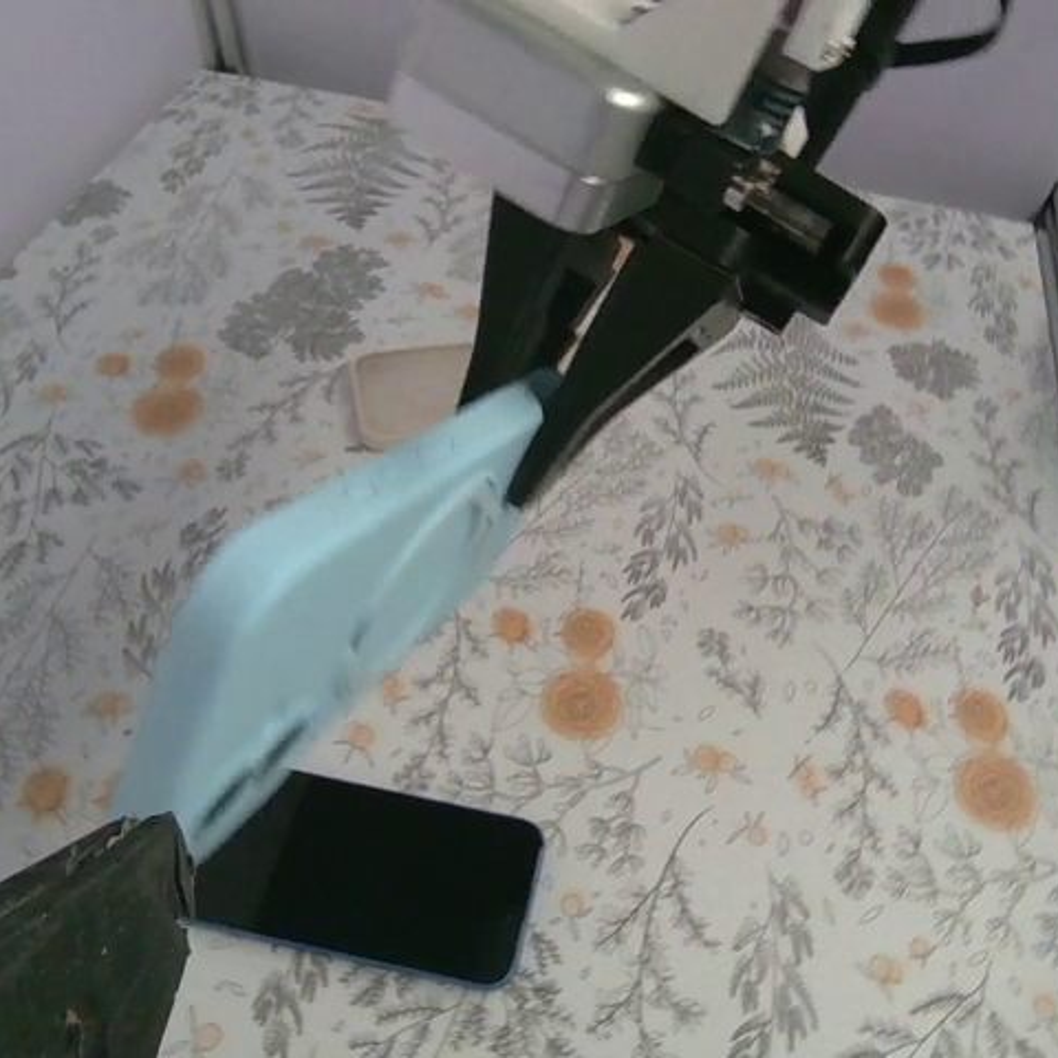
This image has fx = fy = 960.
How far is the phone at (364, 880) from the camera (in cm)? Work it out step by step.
Physical size ≈ 6.9 cm
Endpoints: (348, 956), (384, 790)
Size in the image = √((384 − 348)² + (956 − 790)²) = 170 px
Distance = focal length × physical size / size in the image = 960 × 6.9 / 170 = 39.0 cm
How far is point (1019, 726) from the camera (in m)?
0.481
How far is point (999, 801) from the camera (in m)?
0.455
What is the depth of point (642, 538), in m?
0.533
